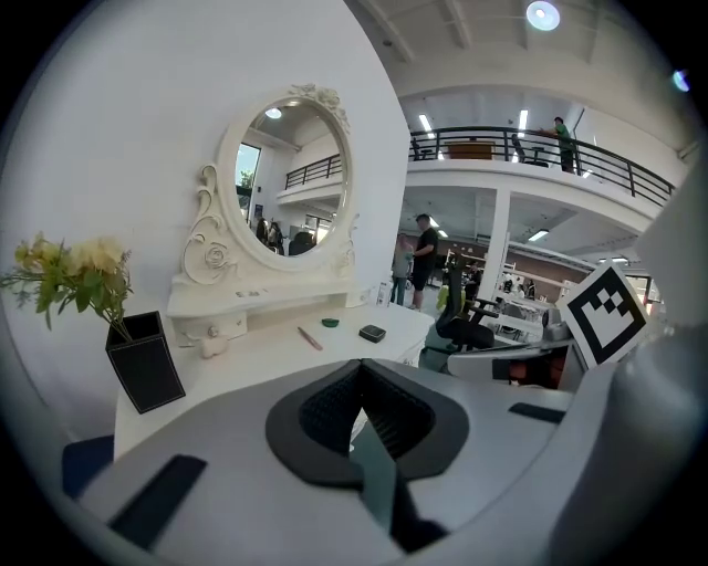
- Identify the one closer to the camera: point (252, 345) or point (431, 195).
= point (252, 345)
- What's the depth to point (481, 343)? Give it in meters. Just the number.
= 1.23
- How far back from the lens is point (500, 260)? Give it in meters. Just the number.
= 2.06
- From where this photo was taken, how far away is point (487, 171)? Give it in meters. Just the number.
= 1.99
